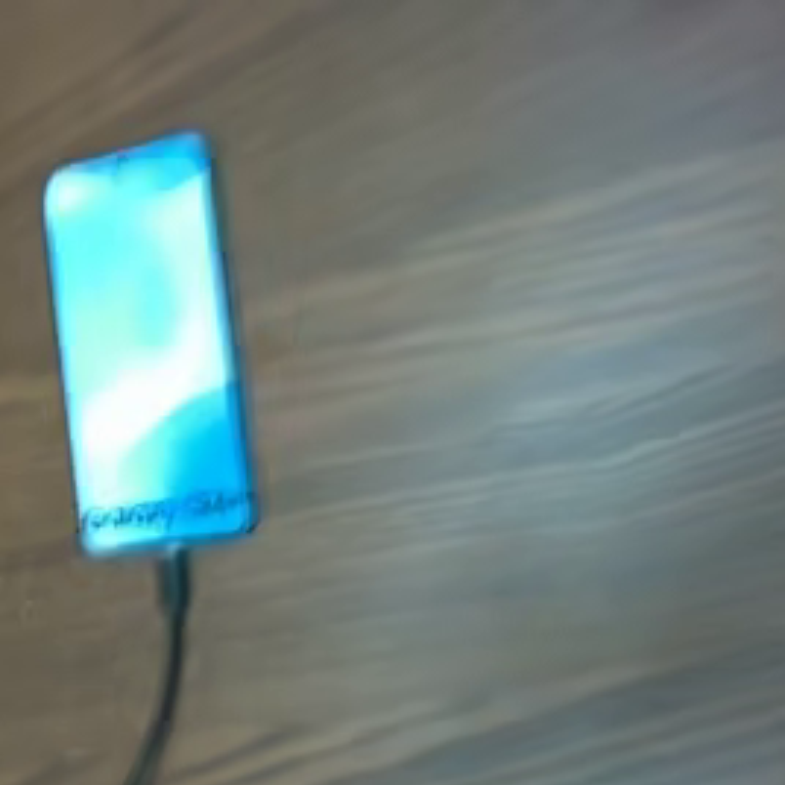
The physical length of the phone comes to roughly 16 cm.
